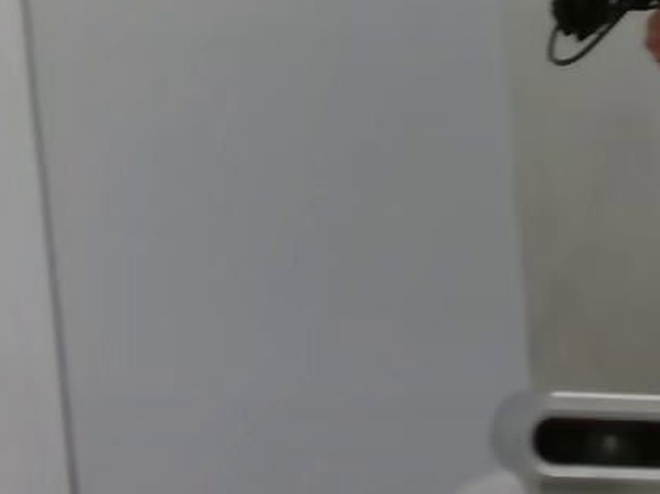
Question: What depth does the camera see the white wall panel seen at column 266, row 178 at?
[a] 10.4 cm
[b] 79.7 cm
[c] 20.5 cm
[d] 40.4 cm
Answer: b

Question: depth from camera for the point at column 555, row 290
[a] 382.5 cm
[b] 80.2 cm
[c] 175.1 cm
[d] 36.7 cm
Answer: c

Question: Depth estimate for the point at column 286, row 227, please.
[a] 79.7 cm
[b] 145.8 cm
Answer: a

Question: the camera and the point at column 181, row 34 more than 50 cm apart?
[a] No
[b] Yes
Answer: b

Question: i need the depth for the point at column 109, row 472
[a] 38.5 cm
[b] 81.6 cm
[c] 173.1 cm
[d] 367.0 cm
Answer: b

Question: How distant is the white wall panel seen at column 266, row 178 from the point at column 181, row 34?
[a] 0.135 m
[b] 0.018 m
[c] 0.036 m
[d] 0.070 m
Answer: a

